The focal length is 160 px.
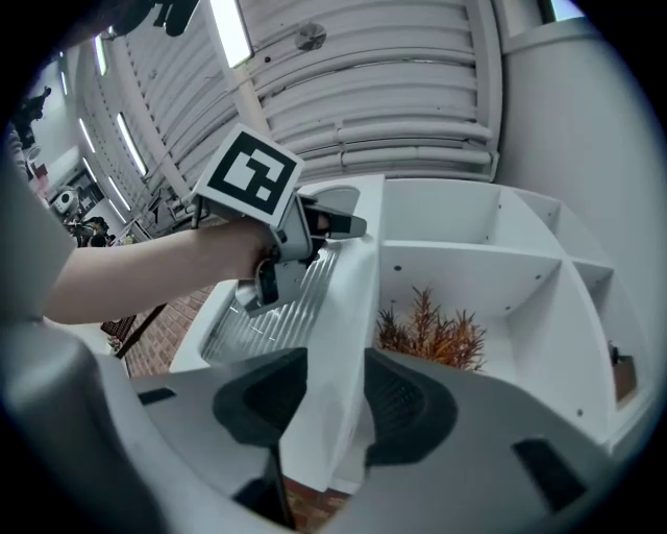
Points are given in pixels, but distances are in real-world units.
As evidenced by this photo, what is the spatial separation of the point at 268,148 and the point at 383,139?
3.573 feet

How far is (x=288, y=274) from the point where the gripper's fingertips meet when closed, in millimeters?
78

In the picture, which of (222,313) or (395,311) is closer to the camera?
(222,313)

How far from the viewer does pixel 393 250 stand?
10.25 inches

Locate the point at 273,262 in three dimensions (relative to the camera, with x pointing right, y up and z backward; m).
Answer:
(-0.055, 0.006, -0.140)

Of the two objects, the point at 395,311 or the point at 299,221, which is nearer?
the point at 299,221

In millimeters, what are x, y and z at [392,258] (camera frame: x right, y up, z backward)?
(105, 19, -271)

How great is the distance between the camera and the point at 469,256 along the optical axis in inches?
8.54

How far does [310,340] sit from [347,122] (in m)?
1.530

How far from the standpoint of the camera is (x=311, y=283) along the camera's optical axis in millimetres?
227

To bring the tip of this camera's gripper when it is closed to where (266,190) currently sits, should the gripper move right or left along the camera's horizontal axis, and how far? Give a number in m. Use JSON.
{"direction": "left", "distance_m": 0.041}

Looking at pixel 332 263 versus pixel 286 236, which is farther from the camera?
pixel 332 263

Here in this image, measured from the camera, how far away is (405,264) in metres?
0.272

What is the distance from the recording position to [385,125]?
2.321ft

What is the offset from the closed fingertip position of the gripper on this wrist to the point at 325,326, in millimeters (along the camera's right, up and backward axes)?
(-2, -13, -67)

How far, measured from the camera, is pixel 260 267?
0.461 feet

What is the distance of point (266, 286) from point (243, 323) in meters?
0.114

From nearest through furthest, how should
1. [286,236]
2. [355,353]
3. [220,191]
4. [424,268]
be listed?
[220,191], [286,236], [355,353], [424,268]

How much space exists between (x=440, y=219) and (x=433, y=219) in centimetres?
2.6

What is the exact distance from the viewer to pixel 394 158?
2.736ft

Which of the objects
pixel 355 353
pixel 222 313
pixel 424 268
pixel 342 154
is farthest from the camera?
pixel 342 154

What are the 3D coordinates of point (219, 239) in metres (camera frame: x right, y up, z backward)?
(-0.099, 0.026, -0.118)

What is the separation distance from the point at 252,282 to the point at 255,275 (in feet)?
0.086

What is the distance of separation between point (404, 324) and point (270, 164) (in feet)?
1.163

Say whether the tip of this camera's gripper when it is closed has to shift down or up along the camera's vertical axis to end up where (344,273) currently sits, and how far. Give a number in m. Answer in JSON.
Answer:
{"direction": "up", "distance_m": 0.046}

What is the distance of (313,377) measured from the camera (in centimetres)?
13.8

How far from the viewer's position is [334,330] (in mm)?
167
